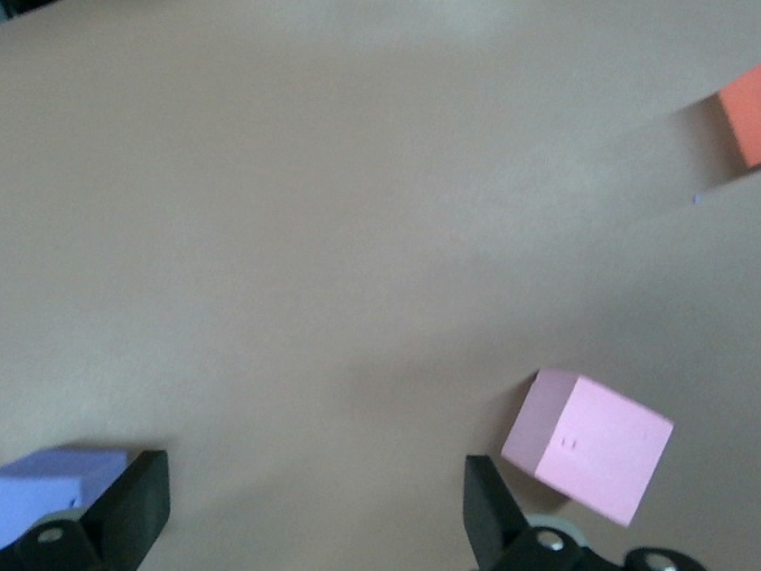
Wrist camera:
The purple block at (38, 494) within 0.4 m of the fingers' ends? yes
